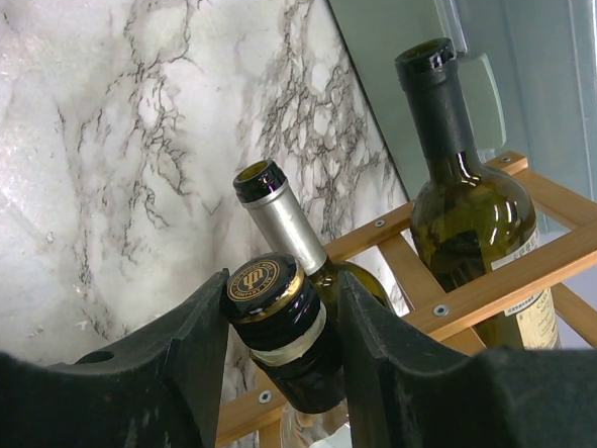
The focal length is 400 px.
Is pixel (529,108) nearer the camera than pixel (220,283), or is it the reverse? pixel (220,283)
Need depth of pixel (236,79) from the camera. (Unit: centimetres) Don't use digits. thirty-one centimetres
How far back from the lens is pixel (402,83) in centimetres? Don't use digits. twenty-one centimetres
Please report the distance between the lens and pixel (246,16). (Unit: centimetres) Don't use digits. thirty-two centimetres
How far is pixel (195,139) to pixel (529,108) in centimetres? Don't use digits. twenty-nine centimetres
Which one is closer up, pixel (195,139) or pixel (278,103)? pixel (195,139)
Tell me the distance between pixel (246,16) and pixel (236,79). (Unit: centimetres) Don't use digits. six centimetres
